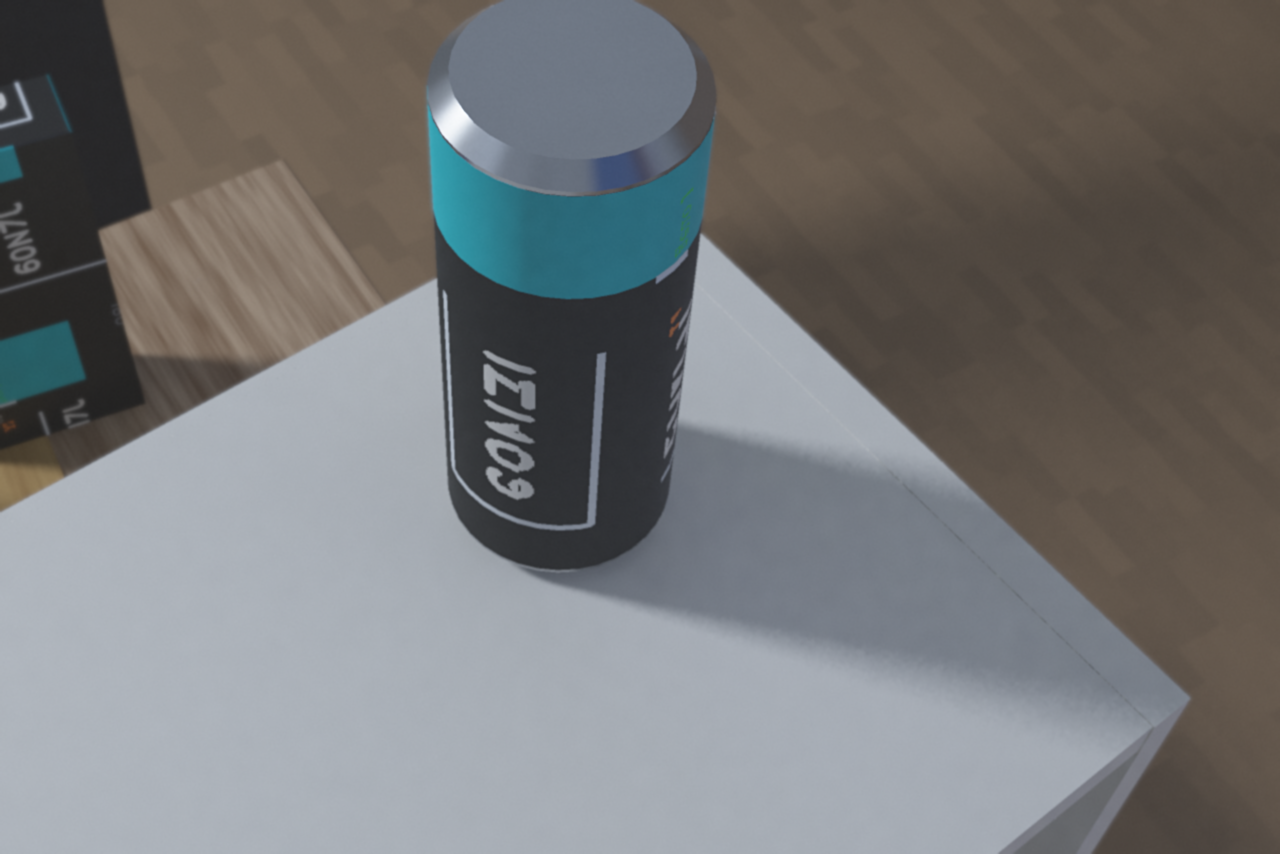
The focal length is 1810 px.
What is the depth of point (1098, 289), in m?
1.818
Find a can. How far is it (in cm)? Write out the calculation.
Position in the image: (565, 268)
Endpoints: (437, 286), (693, 286)
Size in pixels = 693 - 437 = 256 px
Real size ~ 5.1 cm
Depth = focal length * real size / size in pixels = 1810 * 5.1 / 256 = 36.1 cm
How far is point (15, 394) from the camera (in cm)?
86.6
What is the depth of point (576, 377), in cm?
35.8
